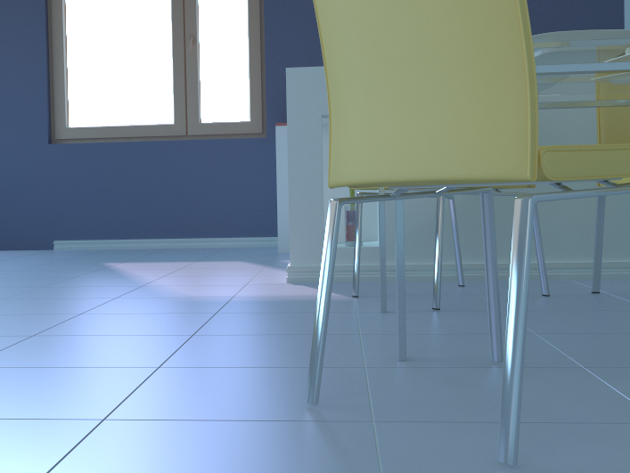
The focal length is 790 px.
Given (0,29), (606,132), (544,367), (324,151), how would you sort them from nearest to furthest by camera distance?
(544,367) → (606,132) → (324,151) → (0,29)

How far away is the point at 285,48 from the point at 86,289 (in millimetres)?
2742

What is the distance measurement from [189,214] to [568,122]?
287 cm

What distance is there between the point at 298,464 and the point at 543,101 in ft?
7.41

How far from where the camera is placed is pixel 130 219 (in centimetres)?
518

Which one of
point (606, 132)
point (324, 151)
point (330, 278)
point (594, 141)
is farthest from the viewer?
point (324, 151)

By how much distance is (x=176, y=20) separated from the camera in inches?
203

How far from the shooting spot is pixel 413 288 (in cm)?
273

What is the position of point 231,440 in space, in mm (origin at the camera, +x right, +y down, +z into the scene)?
(-110, 267, 1037)

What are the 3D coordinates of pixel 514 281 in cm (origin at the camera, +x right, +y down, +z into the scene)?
(23, 5, 95)

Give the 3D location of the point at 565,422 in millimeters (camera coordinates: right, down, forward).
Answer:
(342, 255, 1117)

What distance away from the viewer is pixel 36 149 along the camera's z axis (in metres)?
5.18

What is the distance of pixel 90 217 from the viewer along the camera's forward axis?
5192mm

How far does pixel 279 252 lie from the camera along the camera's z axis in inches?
180

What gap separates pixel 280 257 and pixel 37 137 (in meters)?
2.09

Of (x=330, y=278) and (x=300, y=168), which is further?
(x=300, y=168)

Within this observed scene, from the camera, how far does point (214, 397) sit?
1.26 meters

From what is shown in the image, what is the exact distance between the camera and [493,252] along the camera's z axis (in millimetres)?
1468

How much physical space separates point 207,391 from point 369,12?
25.8 inches

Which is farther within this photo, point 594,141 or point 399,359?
point 594,141

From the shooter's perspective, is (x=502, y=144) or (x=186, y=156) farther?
(x=186, y=156)

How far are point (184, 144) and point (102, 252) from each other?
2.94ft

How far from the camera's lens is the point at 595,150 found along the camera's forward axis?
3.37ft
